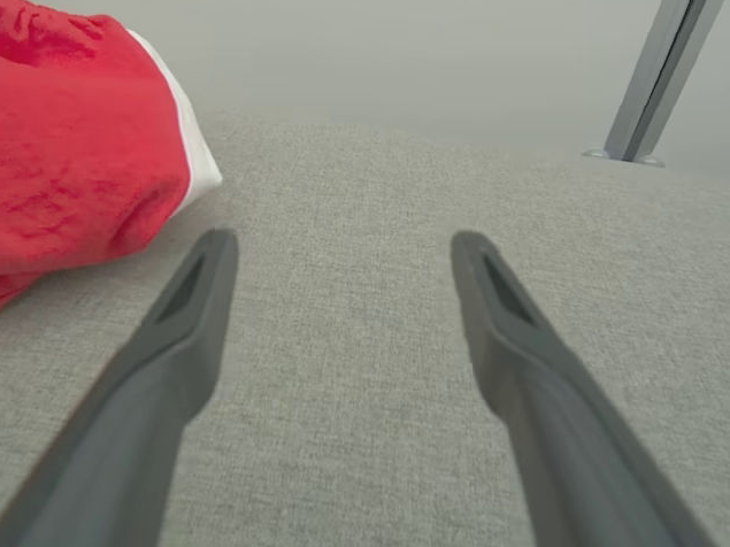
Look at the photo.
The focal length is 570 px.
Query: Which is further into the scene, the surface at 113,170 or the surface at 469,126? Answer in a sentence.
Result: Looking at the surface at 113,170 and the surface at 469,126, the one further back is the surface at 469,126.
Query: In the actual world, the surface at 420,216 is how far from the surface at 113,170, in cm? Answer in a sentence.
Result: The distance separating the surface at 420,216 and the surface at 113,170 is roughly 16.1 cm.
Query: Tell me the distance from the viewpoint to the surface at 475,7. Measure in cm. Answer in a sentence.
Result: From the lens, the surface at 475,7 is about 61.3 cm away.
